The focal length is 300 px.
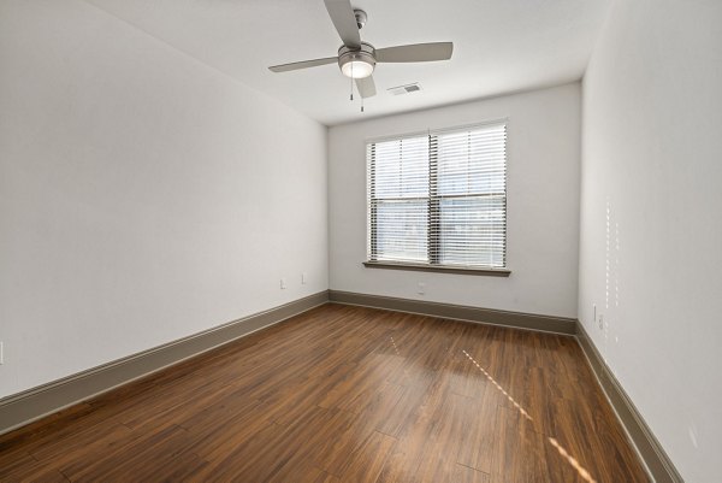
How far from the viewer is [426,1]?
6.64 ft

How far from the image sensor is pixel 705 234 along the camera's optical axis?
1052 mm

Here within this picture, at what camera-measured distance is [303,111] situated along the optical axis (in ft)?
13.0

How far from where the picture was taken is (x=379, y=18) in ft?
7.10

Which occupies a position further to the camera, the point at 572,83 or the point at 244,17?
the point at 572,83

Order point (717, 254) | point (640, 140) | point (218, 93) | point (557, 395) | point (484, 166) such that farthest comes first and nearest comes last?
point (484, 166) → point (218, 93) → point (557, 395) → point (640, 140) → point (717, 254)

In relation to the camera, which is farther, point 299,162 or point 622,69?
point 299,162

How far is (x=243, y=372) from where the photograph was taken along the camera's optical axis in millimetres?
2477

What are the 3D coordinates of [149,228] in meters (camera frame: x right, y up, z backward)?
(-1.69, 0.11, -2.42)

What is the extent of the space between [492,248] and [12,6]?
4289 millimetres

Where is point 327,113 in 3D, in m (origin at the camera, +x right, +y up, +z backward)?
(-0.44, 1.71, -4.05)

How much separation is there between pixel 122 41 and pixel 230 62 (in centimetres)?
80

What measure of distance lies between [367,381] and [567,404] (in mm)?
1354

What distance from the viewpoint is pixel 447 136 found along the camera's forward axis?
3.84 meters

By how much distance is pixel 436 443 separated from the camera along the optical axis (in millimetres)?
1636

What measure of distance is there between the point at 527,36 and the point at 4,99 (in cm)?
352

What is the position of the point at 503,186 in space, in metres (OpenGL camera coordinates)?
(1.66, 0.65, -3.53)

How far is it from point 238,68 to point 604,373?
3.95 m

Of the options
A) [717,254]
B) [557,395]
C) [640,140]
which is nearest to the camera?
[717,254]

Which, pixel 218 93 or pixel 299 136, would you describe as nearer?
pixel 218 93

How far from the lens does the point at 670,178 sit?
4.22 feet

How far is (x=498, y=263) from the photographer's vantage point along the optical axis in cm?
360

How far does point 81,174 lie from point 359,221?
3.06 m
